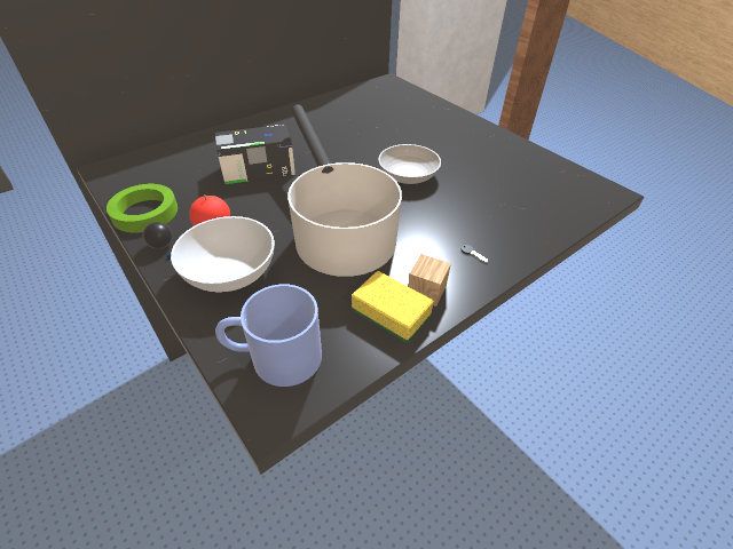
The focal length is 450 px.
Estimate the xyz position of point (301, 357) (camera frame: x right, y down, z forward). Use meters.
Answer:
(-0.074, 0.096, 0.514)

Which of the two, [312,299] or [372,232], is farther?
[372,232]

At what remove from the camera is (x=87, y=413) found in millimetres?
1254

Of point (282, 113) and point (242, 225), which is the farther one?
point (282, 113)

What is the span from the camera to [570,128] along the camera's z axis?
249.8cm

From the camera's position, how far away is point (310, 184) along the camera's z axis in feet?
2.380

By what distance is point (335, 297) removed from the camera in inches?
25.47

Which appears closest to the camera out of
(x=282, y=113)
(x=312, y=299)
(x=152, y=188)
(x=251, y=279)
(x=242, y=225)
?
(x=312, y=299)

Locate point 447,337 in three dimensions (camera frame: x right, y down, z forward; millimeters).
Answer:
(111, 88, 616)

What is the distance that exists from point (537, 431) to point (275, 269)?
936 mm

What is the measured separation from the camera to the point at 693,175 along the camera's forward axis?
2.175m

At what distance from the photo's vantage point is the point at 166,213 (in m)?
0.753

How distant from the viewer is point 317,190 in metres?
0.743

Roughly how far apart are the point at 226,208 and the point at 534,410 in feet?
3.379

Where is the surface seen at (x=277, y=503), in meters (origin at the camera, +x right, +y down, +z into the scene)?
(-0.217, 0.563, 1.094)

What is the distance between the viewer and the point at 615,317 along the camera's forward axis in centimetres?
153.1

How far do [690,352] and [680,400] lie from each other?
0.206m

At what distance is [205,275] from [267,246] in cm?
10.1

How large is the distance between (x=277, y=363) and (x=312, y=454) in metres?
0.773

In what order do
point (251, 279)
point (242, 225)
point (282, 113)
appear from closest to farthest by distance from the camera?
point (251, 279)
point (242, 225)
point (282, 113)

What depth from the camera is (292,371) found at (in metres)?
0.523

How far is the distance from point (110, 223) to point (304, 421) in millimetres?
509
